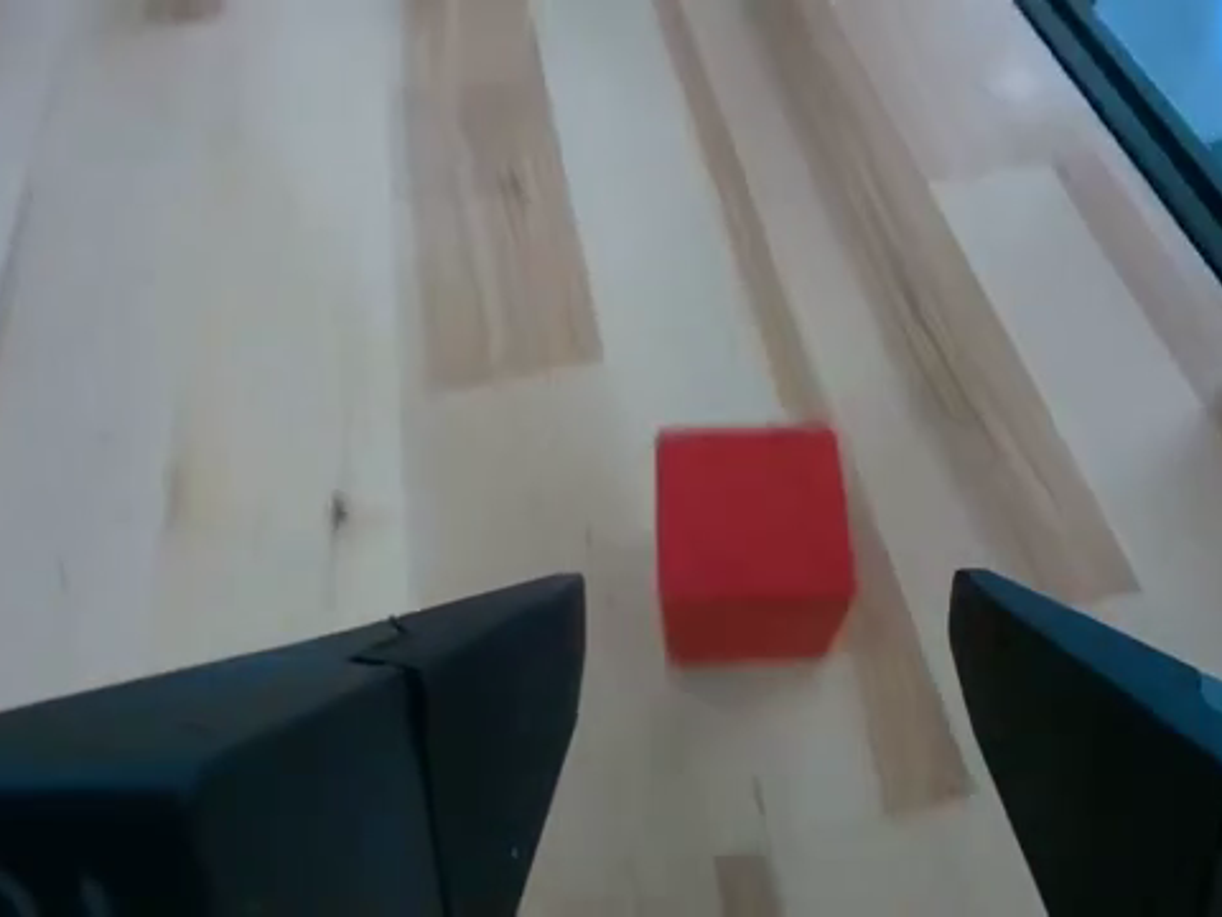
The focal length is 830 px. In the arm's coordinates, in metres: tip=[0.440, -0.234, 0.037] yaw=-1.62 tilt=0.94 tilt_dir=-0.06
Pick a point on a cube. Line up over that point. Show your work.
Cube: pixel (754, 541)
Where the gripper would land: (749, 699)
Error right in the image ≈ -0.001 m
Error up in the image ≈ 0.014 m
Image right, in the arm's axes = (cos(yaw), sin(yaw)) = (cos(-1.62), sin(-1.62)) = (-0.049, -0.999)
Image up, in the arm's axes = (-sin(yaw), cos(yaw)) = (0.999, -0.049)
Move = error right × image right + error up × image up = -0.001 × (-0.049, -0.999) + 0.014 × (0.999, -0.049) = (0.014, 0.000) m
Goal = tip + move = (0.440, -0.234) + (0.014, 0.000) = (0.454, -0.234) m
Length of the move = √(0.014² + 0.000²) = 0.014 m
Lined up to begin with (within 0.02 m)? 0.014 < 0.02, so yes
